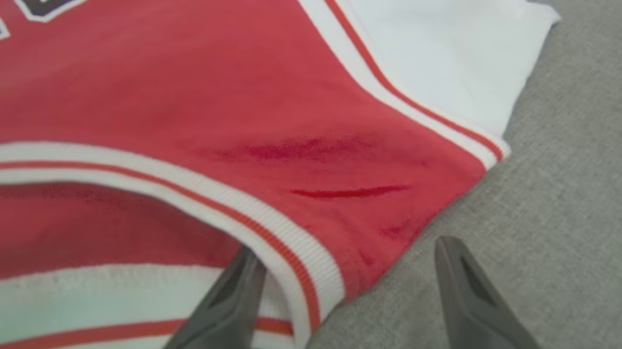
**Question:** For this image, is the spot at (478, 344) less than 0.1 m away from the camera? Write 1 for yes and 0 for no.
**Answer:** 1

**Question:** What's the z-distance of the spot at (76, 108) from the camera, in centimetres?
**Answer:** Maybe 11.7 cm.

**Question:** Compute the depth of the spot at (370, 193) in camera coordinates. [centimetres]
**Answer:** Depth: 12.2 cm.

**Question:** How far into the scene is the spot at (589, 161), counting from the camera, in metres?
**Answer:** It's about 0.144 m away.

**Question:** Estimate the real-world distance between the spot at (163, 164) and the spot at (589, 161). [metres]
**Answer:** Roughly 0.142 m in a straight line.

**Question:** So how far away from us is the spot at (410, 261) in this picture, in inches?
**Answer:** Depth: 4.5 in.

